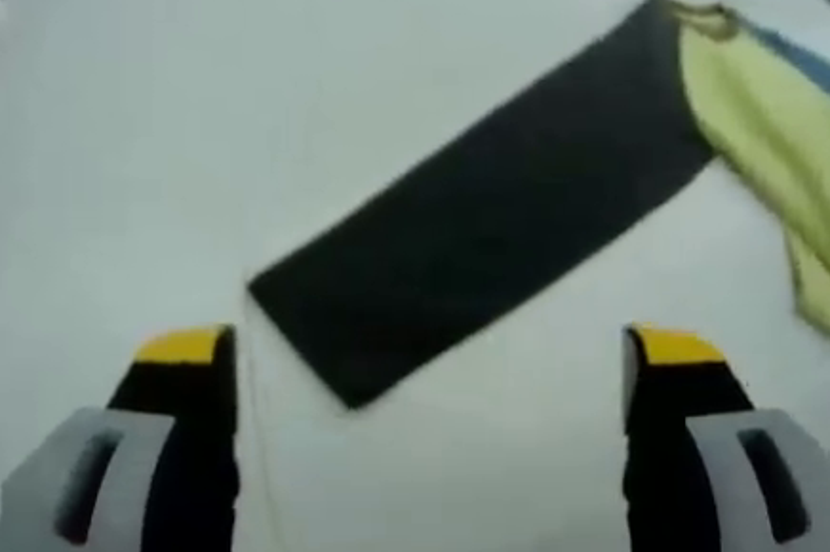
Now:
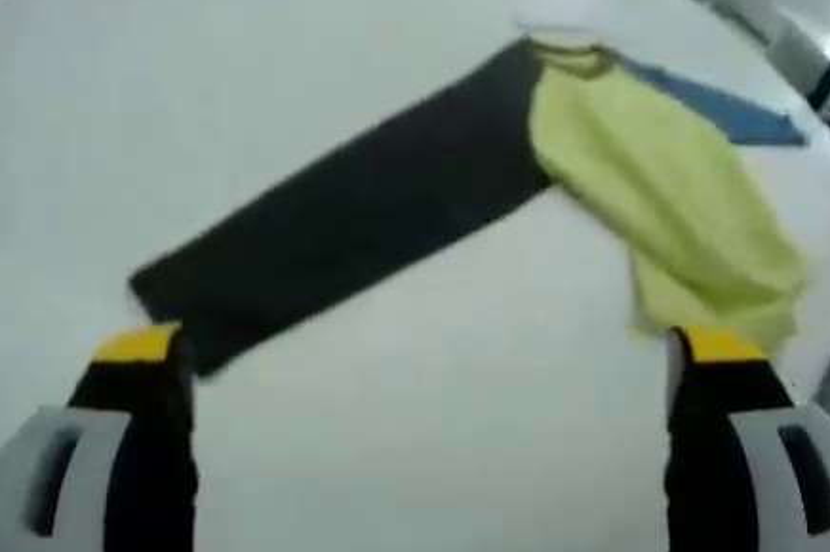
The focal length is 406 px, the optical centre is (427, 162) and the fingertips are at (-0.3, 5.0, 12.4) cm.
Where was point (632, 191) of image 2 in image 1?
[785, 167]
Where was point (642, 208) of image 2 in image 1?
[794, 186]
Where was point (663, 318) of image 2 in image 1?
[815, 305]
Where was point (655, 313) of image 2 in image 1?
[810, 300]
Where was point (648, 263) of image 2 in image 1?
[801, 246]
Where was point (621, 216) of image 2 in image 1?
[776, 194]
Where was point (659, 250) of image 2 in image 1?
[809, 232]
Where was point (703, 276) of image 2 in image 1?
out of view
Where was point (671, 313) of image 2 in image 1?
[820, 299]
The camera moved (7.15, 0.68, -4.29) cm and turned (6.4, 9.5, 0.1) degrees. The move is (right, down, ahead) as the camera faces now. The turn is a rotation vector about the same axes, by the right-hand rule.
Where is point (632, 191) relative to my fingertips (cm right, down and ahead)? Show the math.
In image 1: (785, 167)
Lens distortion: too large to triangulate
Depth ≈ 31.9 cm
Right of the camera ≈ 17.8 cm
Down from the camera ≈ 2.5 cm
From the fingertips = (right, down, depth) - fingertips = (17.8, 2.5, 31.9) - (-0.3, 5.0, 12.4) = (18.1, -2.5, 19.5) cm
If I closed now, would that point be between the fingertips? no
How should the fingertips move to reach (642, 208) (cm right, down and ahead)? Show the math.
In image 1: (794, 186)
Lens distortion: too large to triangulate
Depth ≈ 30.6 cm
Right of the camera ≈ 18.1 cm
Down from the camera ≈ 3.9 cm
From the fingertips = (right, down, depth) - fingertips = (18.1, 3.9, 30.6) - (-0.3, 5.0, 12.4) = (18.4, -1.1, 18.2) cm
If I closed now, would that point be between the fingertips? no
